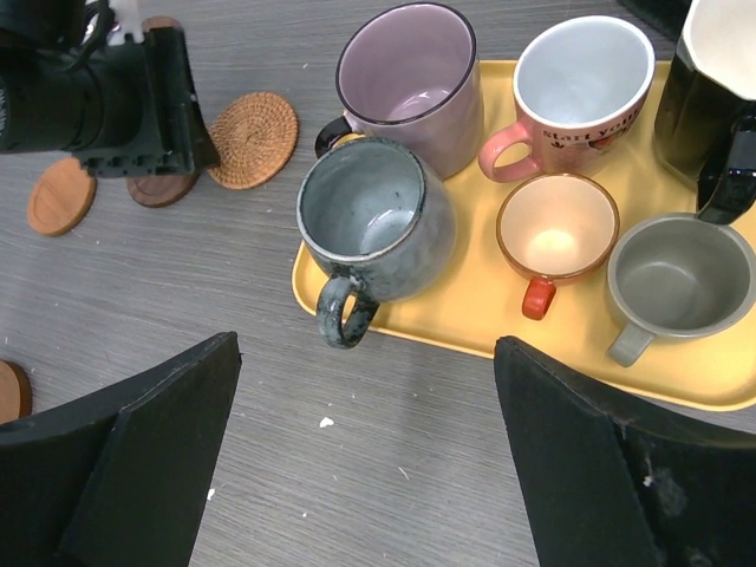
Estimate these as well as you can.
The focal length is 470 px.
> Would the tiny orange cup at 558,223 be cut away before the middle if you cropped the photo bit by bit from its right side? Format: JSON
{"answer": "yes"}
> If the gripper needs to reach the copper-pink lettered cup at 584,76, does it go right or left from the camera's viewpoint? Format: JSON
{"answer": "right"}
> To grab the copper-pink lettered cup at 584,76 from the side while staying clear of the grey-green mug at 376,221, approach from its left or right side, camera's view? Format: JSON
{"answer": "right"}
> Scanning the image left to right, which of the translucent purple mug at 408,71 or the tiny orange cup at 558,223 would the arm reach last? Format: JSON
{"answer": "the tiny orange cup"}
